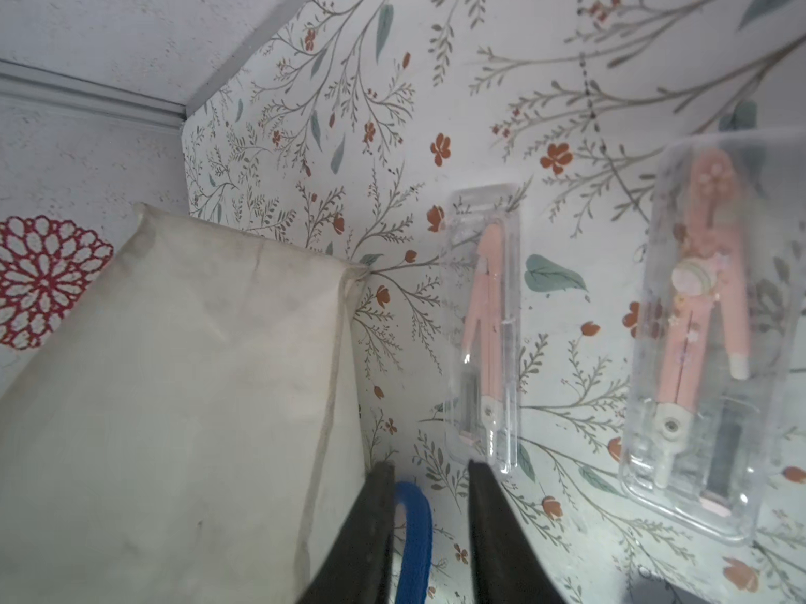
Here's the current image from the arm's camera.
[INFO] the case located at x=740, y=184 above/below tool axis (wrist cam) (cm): 6.3 up
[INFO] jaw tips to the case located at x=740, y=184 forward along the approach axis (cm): 7.0
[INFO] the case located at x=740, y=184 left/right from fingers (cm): 11.4 right
